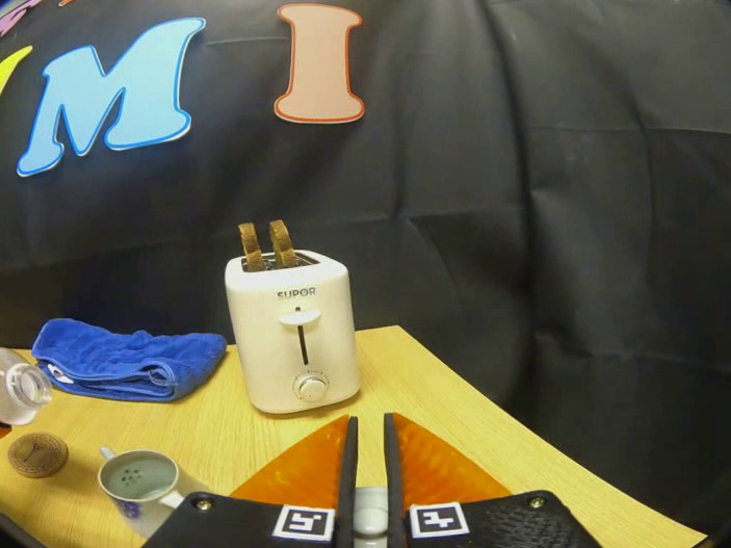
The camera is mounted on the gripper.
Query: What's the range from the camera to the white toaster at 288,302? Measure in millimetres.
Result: About 298 mm.
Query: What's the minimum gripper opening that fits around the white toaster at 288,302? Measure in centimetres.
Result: About 11.8 cm.
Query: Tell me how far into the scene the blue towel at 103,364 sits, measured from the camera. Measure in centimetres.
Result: About 35.0 cm.
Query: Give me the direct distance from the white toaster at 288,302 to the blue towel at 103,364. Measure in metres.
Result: About 0.327 m.
